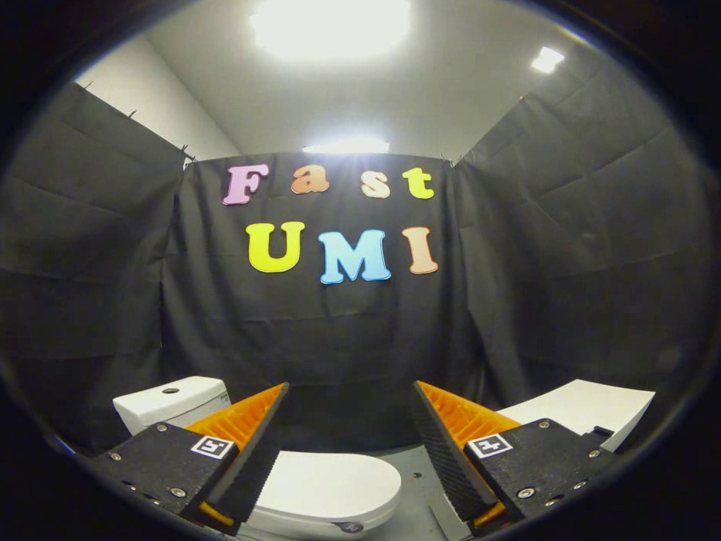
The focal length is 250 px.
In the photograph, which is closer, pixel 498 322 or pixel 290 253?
pixel 498 322

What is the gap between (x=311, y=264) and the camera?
1.226 metres

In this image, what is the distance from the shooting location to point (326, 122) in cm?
278.9

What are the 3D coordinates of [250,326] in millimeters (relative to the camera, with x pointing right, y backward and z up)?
(-514, -1082, -297)

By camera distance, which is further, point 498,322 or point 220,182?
point 220,182

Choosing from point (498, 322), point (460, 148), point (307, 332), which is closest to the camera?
point (498, 322)

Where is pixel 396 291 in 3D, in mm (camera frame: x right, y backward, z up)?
(171, -1207, -117)

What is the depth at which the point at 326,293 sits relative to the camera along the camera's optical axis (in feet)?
3.841

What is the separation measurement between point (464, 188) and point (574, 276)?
93.4cm

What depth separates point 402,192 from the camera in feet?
4.801

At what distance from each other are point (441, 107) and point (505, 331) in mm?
3012

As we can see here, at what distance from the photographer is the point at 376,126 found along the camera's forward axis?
2842mm

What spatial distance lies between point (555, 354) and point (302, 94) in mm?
3484

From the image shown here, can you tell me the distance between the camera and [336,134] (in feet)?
9.896

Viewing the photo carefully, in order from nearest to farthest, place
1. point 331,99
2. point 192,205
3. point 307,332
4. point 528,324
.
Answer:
point 528,324, point 307,332, point 192,205, point 331,99

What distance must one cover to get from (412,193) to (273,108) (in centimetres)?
252.4

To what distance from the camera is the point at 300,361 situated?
3.431 feet

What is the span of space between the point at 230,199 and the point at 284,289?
76.0 centimetres

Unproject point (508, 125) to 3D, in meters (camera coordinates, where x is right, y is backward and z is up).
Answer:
(0.730, -0.891, 0.834)

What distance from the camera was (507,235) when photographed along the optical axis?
100.4cm

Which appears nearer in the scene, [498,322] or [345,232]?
[498,322]

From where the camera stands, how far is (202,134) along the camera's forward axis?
2180mm

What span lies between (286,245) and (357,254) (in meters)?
0.374
